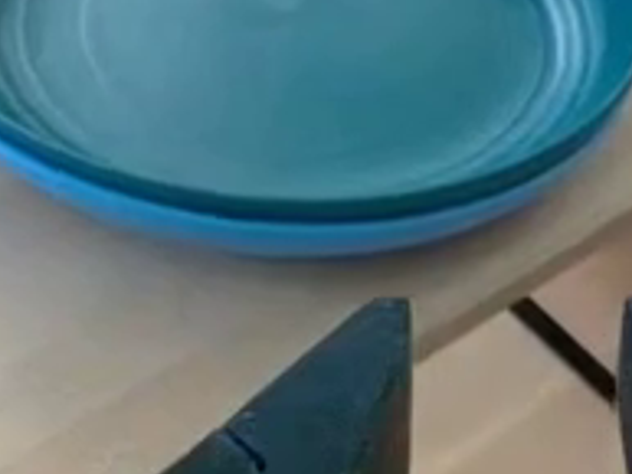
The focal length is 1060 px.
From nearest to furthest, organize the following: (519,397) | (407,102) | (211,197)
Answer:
(211,197)
(407,102)
(519,397)

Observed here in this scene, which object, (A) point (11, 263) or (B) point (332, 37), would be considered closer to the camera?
(A) point (11, 263)

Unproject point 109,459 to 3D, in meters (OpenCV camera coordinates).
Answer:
(-0.040, 0.044, 0.222)

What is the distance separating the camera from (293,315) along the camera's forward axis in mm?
249

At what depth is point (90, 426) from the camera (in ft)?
0.742

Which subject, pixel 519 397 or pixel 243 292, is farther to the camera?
pixel 519 397

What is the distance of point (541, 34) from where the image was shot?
0.295 metres

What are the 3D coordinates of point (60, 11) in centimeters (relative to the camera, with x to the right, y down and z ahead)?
(-6.9, -6.2, 29.4)

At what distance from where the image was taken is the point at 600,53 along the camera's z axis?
27.8cm

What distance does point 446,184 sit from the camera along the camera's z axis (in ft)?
0.766

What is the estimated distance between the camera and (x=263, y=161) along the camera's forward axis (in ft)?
0.864

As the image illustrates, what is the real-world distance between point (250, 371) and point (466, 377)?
0.657 ft

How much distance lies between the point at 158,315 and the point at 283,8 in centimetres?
10.3

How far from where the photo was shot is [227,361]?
9.43 inches

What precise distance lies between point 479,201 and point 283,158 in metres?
0.054

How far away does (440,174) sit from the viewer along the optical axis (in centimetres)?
25.9

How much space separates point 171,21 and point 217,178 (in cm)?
6.1
